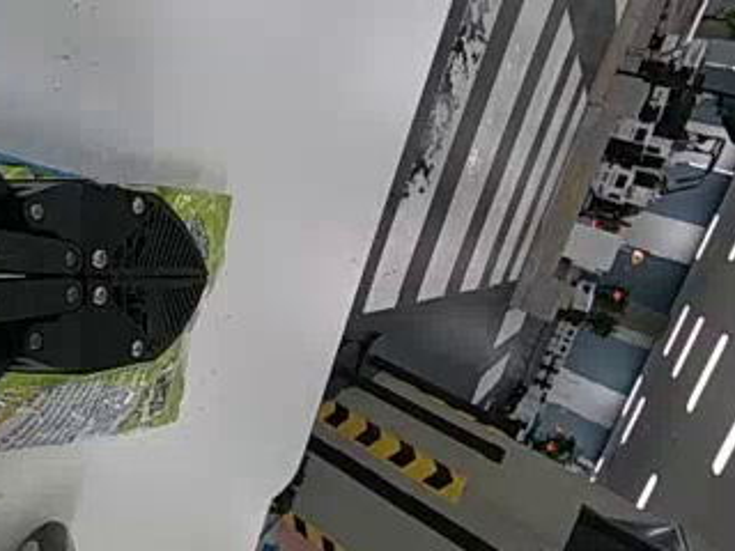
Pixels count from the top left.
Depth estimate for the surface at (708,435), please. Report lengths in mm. around 6111 mm
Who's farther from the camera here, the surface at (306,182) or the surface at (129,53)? the surface at (306,182)
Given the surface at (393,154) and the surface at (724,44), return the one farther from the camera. the surface at (724,44)
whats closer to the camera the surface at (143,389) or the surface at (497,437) the surface at (143,389)
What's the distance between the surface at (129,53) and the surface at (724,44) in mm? around 15724 mm
